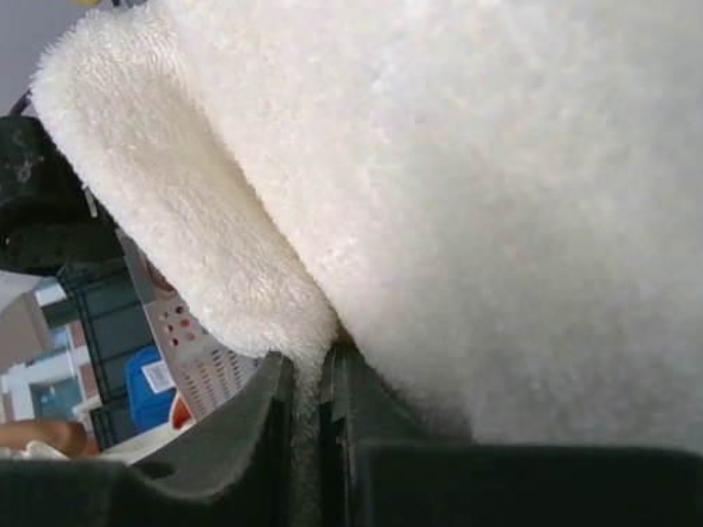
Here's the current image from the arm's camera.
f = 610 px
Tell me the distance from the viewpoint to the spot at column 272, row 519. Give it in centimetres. 8.0 centimetres
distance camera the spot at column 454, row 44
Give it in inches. 3.0 inches
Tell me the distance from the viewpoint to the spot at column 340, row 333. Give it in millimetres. 141 millimetres
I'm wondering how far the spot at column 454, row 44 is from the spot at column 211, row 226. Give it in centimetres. 8.6 centimetres
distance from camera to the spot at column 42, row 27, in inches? 23.4 inches
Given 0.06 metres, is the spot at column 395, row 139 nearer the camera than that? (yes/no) No
